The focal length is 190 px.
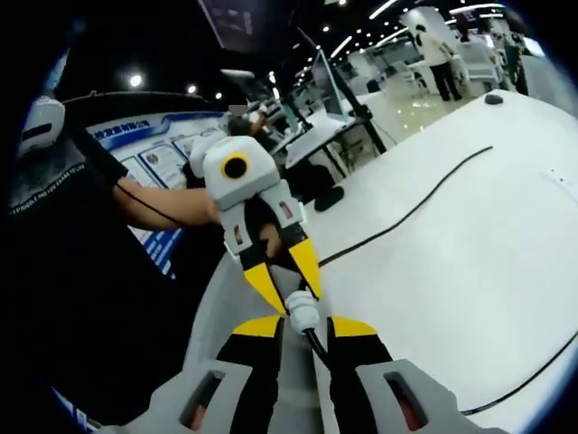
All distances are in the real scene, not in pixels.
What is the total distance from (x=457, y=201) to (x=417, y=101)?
4136 mm

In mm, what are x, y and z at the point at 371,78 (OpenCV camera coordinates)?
(2040, -4032, 3818)

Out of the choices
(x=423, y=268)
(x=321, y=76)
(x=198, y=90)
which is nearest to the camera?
(x=423, y=268)

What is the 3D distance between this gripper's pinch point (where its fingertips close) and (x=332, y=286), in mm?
220

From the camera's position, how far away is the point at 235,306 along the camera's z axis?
0.296m

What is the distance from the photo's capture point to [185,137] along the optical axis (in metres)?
2.091

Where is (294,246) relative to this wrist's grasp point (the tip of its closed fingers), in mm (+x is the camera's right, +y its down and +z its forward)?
(-6, -42, 49)

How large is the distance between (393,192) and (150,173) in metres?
1.943

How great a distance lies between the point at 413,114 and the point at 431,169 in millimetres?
3278

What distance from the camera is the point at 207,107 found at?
112.89 inches

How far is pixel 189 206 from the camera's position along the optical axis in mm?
301

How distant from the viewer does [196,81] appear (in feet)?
7.412

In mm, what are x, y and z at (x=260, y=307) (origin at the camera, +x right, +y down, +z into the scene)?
(-66, 149, 317)

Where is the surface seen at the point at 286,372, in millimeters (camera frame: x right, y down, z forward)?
(-17, 237, 239)

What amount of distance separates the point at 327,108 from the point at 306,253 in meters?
0.750

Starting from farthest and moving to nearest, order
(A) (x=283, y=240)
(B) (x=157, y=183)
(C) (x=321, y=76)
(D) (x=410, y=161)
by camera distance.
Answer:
1. (B) (x=157, y=183)
2. (C) (x=321, y=76)
3. (D) (x=410, y=161)
4. (A) (x=283, y=240)

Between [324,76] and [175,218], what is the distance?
22.84 inches

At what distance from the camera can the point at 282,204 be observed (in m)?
0.194

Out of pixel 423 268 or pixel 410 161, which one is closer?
pixel 423 268

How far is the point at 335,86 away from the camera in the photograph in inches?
16.95

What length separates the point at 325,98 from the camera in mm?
630

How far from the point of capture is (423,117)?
7.341 feet

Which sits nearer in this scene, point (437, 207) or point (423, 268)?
point (423, 268)

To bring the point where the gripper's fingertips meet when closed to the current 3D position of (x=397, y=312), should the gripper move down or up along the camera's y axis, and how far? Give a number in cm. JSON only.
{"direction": "down", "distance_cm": 6.0}

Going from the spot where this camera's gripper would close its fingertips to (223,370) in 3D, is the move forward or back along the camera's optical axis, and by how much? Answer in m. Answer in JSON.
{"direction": "back", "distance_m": 0.077}

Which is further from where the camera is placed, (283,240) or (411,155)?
(411,155)

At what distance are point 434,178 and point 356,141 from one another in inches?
92.71
